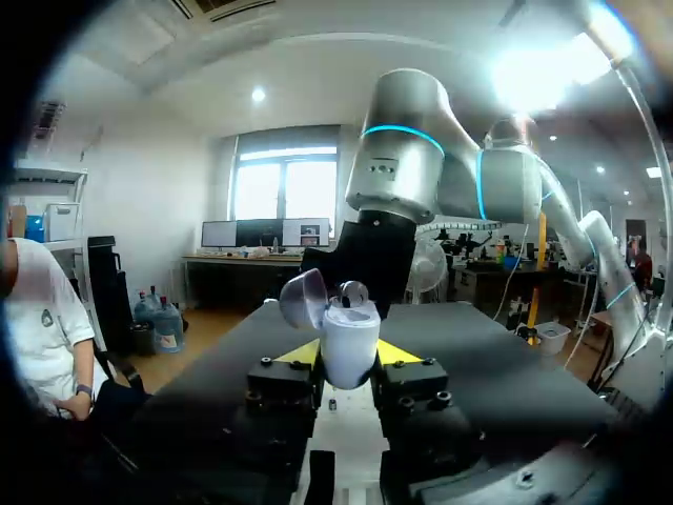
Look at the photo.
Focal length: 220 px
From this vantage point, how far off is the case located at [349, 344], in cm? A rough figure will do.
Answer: 9cm
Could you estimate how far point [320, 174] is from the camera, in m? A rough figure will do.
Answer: 2.89m
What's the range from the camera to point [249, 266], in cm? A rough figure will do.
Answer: 288cm
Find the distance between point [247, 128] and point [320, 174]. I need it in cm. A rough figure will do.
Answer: 132cm
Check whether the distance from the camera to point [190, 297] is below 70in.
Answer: nope
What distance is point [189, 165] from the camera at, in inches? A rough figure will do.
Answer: 87in
